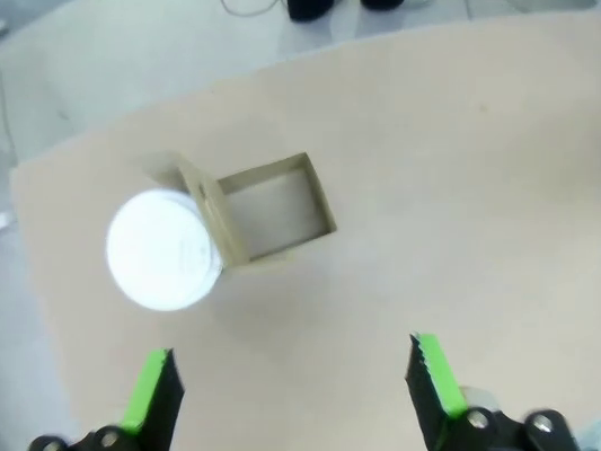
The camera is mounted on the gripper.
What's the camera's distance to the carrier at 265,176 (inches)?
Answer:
~18.3 inches
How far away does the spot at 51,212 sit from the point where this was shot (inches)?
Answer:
~18.4 inches
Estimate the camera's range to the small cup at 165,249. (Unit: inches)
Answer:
~11.4 inches
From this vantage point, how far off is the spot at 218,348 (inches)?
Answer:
~18.0 inches
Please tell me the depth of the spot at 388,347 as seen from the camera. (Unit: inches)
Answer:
~18.0 inches
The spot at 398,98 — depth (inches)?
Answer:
~18.9 inches
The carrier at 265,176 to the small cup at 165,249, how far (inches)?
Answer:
~7.8 inches
